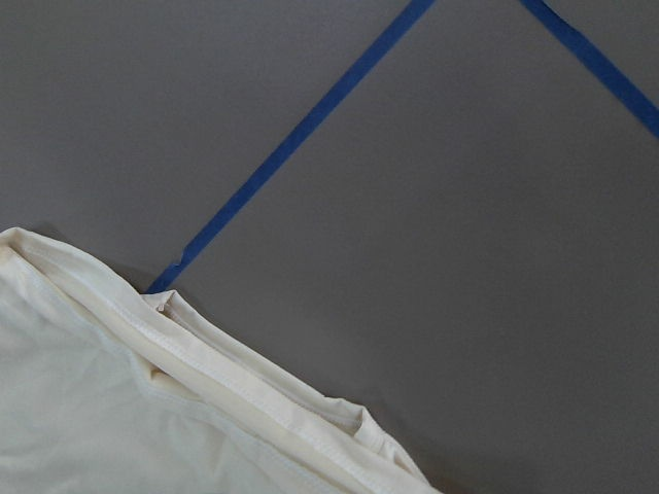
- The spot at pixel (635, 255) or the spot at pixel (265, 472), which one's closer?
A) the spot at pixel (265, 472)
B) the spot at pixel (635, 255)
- B)
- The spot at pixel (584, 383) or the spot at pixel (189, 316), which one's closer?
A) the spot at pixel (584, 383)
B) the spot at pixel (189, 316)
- A)
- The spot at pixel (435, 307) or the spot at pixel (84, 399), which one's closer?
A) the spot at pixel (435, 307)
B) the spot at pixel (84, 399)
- A)
